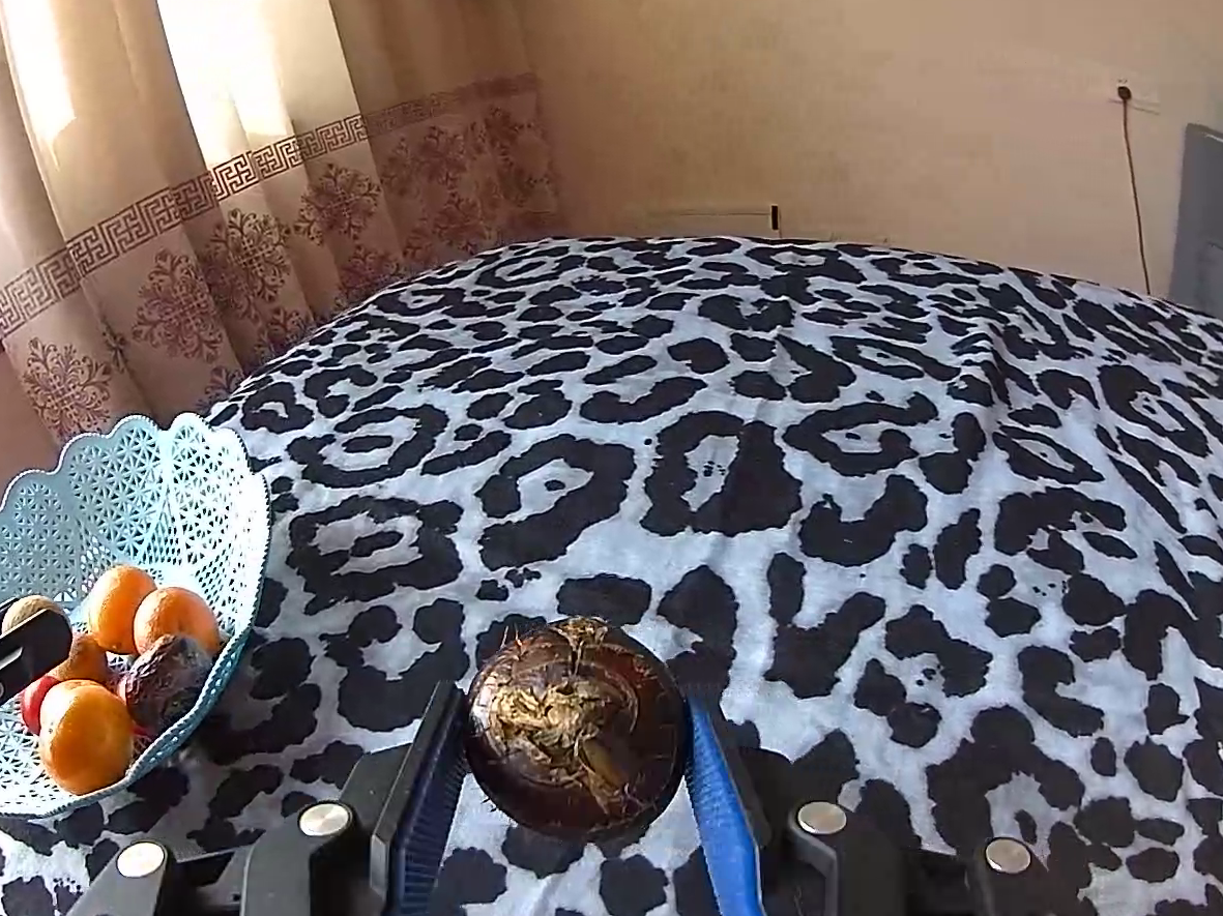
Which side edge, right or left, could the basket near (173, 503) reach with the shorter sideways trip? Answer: left
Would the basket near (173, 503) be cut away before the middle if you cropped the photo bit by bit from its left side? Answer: yes
